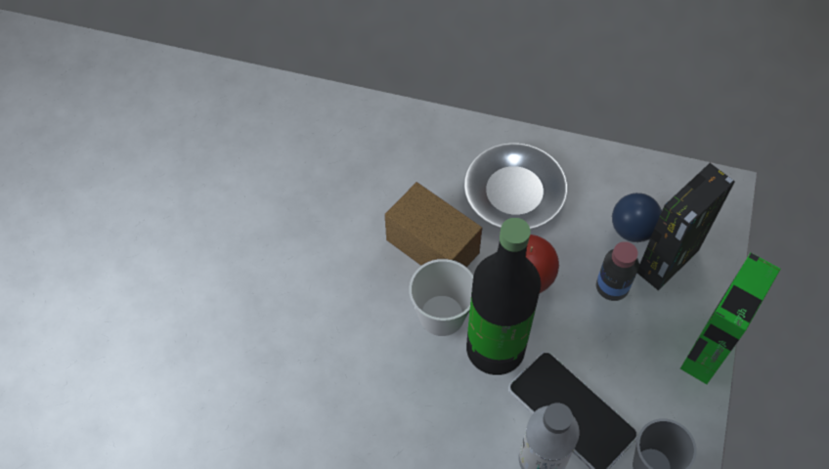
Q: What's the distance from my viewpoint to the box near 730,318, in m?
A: 1.06
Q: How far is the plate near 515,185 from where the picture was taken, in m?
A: 1.34
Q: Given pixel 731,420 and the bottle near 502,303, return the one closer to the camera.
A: bottle near 502,303
